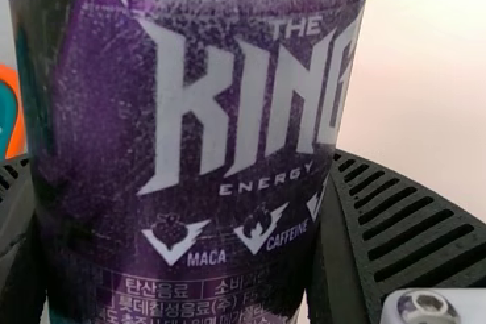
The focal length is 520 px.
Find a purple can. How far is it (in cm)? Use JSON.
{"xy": [187, 9], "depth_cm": 6.3}
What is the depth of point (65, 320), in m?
0.098
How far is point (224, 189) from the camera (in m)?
0.077
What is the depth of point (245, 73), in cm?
6.9
